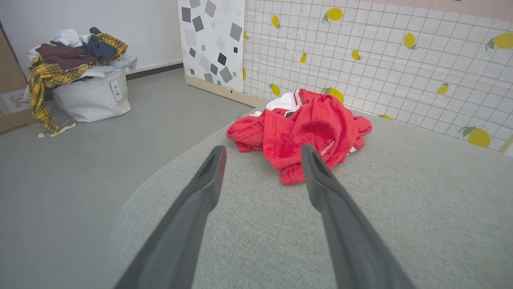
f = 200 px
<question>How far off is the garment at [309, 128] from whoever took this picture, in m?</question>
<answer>0.285 metres</answer>
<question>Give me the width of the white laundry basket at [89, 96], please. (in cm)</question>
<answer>23.7 centimetres</answer>
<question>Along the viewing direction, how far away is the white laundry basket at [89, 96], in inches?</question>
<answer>40.9 inches</answer>
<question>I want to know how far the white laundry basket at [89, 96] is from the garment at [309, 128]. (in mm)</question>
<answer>1249 millimetres</answer>
